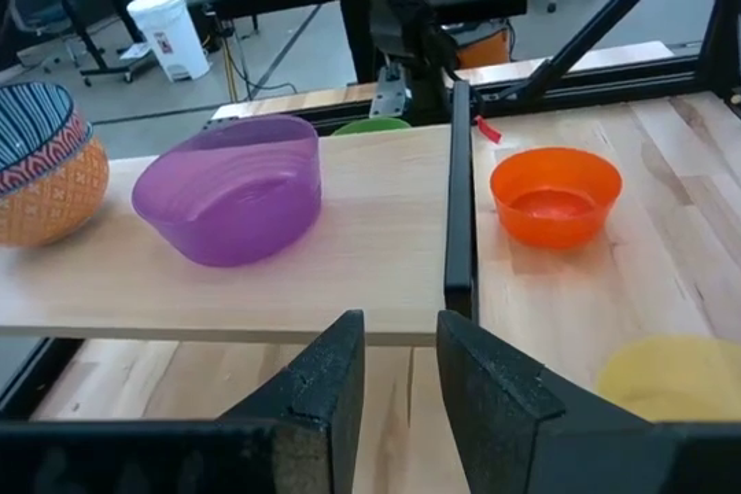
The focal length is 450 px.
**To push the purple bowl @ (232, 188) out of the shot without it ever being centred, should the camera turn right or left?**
right

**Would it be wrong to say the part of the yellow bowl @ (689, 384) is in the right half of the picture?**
no

